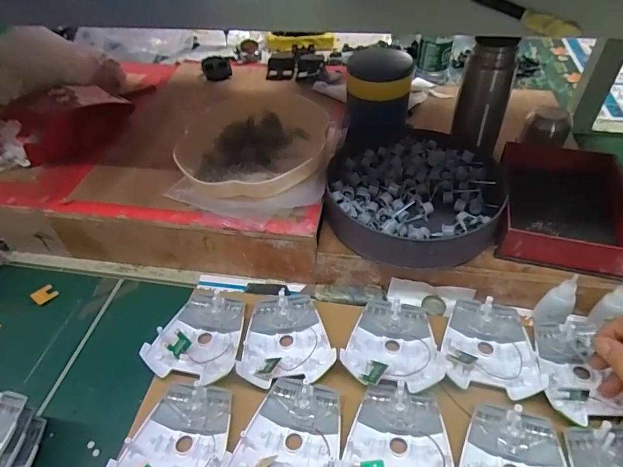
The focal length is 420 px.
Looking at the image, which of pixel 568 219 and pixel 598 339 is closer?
pixel 598 339

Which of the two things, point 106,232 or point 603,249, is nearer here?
point 603,249

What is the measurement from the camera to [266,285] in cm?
54.5

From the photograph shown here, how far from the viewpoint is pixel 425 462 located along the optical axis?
1.230 feet

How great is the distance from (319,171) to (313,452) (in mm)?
306

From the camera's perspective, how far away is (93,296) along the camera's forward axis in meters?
0.54

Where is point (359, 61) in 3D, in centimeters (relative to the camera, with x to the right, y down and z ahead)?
(6.6, -23.8, 57.7)

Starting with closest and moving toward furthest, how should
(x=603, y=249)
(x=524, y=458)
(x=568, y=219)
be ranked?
(x=524, y=458), (x=603, y=249), (x=568, y=219)

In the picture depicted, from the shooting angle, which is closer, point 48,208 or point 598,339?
point 598,339

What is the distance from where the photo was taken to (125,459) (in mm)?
377

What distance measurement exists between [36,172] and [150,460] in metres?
0.43

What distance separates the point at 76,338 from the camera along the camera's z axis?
49.5cm

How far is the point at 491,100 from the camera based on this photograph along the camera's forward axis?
0.55 meters

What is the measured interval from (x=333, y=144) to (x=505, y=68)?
0.760 ft

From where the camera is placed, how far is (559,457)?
0.37 metres

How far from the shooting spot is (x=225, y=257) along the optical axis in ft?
1.73

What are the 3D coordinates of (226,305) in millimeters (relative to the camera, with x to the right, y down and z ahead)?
(-102, 86, 499)

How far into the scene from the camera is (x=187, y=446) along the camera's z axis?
0.40 meters

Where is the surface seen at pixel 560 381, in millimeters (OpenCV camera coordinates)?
(250, 149, 420)

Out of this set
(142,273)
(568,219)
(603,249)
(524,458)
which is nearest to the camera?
(524,458)

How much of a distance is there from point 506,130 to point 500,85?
0.548ft

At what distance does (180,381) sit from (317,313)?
165mm

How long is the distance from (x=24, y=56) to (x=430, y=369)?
763 mm
